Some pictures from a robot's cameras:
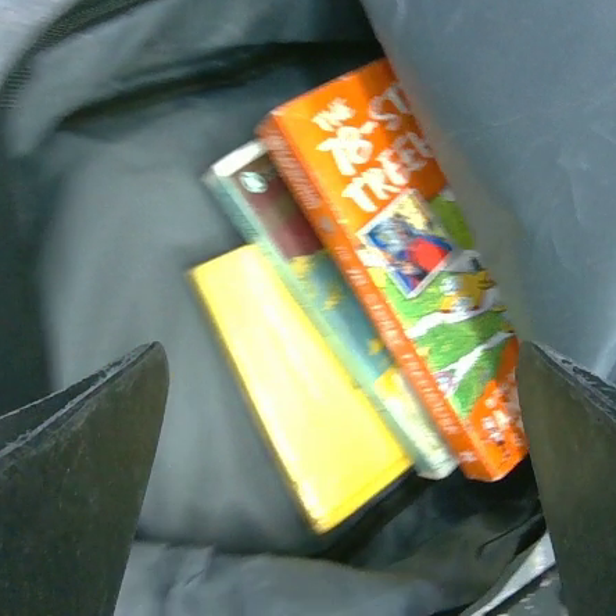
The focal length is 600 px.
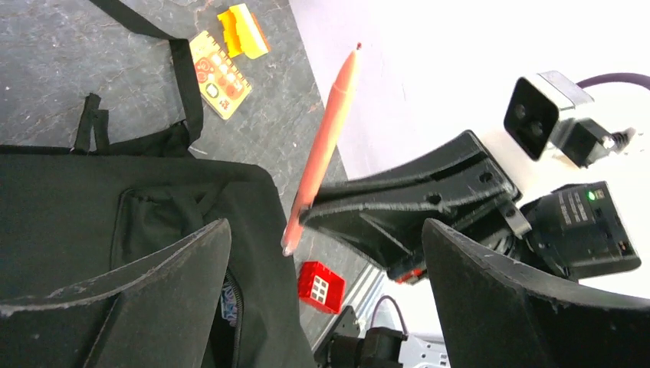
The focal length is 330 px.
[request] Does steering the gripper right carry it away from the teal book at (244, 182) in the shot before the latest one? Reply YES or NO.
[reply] YES
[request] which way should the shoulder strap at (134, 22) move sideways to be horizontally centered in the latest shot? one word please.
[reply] right
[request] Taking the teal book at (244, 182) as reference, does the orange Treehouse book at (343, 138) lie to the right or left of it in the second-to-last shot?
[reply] right
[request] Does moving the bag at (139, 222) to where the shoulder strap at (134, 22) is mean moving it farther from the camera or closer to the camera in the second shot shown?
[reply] farther
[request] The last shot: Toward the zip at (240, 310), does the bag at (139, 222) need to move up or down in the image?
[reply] down
